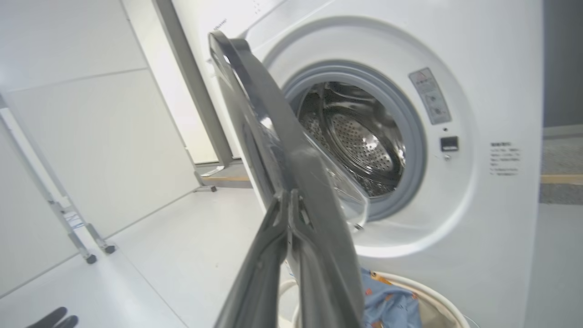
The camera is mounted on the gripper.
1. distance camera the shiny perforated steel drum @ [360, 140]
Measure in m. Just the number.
0.892
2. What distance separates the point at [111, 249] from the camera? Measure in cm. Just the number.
168.9
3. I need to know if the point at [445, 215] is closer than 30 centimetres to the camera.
No.
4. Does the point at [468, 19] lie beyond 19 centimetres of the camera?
Yes.
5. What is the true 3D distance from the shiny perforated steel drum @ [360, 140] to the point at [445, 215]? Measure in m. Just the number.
0.543
